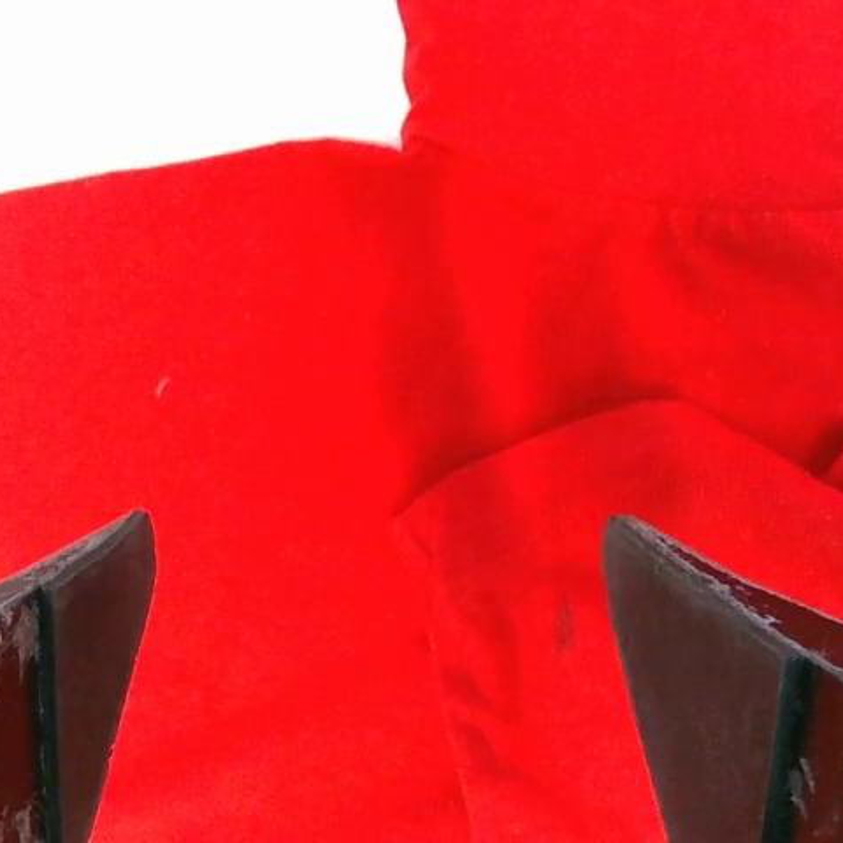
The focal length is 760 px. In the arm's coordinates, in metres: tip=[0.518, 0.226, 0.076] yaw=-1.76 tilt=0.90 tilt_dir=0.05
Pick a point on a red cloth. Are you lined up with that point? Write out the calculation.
Red cloth: at (715, 294)
Where the gripper would land if lowered straight down: (434, 506)
Error right in the picture ~ 0.066 m
Error up in the picture ~ 0.052 m
Picture right, in the arm's axes = (cos(yaw), sin(yaw)) = (cos(-1.76), sin(-1.76)) = (-0.188, -0.982)
Picture up, in the arm's axes = (-sin(yaw), cos(yaw)) = (0.982, -0.188)
Move = error right * picture right + error up * picture up = 0.066 * (-0.188, -0.982) + 0.052 * (0.982, -0.188) = (0.039, -0.075) m
New position = tip + move = (0.518, 0.226) + (0.039, -0.075) = (0.557, 0.151) m
Length of the move = sqrt(0.039**2 + (-0.075)**2) = 0.085 m
Lined up (within 0.02 m)? 0.085 >= 0.02, so no
